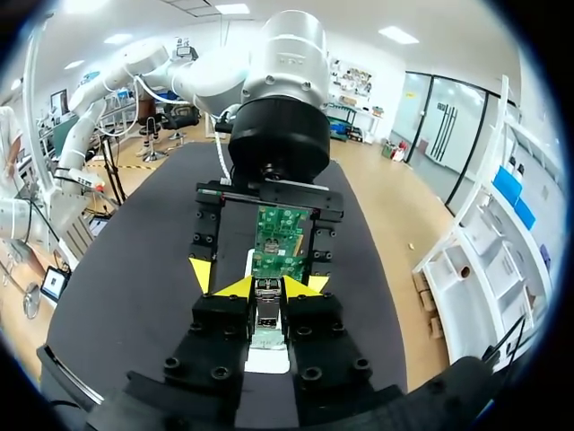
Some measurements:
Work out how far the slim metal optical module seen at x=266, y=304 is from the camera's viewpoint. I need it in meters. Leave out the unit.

0.109

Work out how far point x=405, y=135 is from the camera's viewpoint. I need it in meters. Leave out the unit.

3.366

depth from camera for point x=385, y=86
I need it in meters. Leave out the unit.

3.088

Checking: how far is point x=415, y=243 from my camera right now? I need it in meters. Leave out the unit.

1.487

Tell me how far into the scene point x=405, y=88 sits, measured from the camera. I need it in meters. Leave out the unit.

2.983

